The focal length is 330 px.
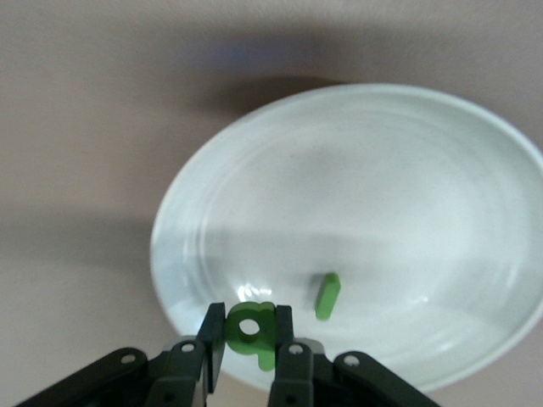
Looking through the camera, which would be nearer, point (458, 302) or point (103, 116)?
point (103, 116)

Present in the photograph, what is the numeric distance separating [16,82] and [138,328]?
16.4 cm

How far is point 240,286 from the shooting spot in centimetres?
19.4

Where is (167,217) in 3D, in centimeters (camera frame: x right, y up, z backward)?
(-4.9, -0.6, -15.3)

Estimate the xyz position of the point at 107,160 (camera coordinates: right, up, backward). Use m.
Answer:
(-0.084, 0.022, -0.165)

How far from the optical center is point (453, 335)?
0.629 ft

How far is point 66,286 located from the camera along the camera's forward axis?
21.1 cm

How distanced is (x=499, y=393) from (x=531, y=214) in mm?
165

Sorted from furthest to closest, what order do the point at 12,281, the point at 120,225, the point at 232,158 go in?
the point at 12,281 → the point at 120,225 → the point at 232,158

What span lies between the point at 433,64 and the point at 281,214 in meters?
0.095

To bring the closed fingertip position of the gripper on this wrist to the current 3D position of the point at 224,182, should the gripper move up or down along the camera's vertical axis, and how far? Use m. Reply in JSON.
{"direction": "up", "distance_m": 0.070}

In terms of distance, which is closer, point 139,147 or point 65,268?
point 139,147

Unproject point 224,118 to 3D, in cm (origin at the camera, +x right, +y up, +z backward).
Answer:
(-2.3, 4.0, -15.1)

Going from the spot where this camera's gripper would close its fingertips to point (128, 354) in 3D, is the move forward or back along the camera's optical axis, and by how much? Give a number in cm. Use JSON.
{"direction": "back", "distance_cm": 5.3}

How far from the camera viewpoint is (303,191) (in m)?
0.163

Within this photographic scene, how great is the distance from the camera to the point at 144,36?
0.136m

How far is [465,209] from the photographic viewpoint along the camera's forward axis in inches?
6.32

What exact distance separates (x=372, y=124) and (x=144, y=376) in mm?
130

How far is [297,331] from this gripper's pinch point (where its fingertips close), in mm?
58

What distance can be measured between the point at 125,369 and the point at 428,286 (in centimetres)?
15.9

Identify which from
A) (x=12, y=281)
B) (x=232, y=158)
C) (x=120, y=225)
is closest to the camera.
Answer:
(x=232, y=158)

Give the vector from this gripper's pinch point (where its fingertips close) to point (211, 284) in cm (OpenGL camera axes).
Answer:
(-2.5, 1.3, -2.7)

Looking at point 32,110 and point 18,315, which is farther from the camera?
point 18,315

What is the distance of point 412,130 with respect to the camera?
0.141m

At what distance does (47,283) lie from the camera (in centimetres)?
21.1

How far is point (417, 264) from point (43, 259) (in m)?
0.223

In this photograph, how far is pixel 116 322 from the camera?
22.5 cm
